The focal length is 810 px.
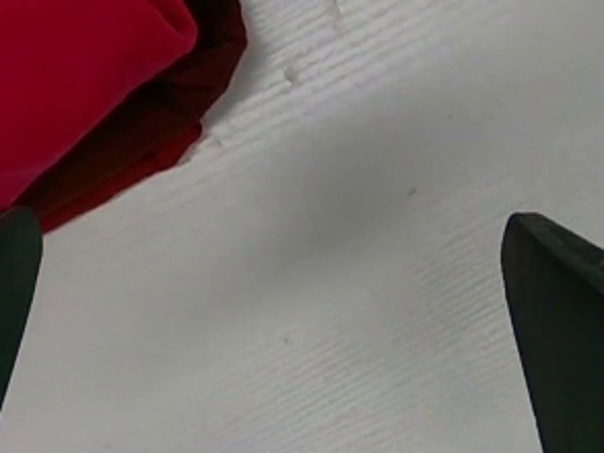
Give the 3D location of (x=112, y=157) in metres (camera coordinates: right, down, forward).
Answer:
(-0.064, -0.023, 0.270)

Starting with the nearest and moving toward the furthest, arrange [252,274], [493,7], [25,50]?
[25,50] < [493,7] < [252,274]

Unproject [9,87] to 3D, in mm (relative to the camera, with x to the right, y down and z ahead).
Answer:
(-81, -38, 219)

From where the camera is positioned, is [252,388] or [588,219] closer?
[588,219]

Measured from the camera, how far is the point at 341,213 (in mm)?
306

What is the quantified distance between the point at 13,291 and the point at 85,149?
13.0 cm

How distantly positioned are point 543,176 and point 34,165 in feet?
0.587

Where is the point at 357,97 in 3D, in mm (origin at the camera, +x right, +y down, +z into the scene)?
(21, -48, 298)

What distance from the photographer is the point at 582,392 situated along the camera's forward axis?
0.114 m

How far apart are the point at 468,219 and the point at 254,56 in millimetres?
101

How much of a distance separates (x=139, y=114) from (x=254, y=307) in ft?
0.303

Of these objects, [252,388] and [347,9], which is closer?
[347,9]

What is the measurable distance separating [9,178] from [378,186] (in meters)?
0.133

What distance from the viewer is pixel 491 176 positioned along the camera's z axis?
0.299m

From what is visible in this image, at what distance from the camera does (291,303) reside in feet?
1.030

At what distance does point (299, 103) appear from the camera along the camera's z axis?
30.0cm

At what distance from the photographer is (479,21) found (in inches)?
11.41

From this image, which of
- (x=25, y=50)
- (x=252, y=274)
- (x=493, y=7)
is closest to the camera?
(x=25, y=50)

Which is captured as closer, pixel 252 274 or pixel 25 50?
pixel 25 50

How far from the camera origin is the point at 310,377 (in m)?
0.318

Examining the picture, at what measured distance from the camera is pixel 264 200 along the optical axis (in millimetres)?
308

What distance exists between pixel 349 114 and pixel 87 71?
11.1cm

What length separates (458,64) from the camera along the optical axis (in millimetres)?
293
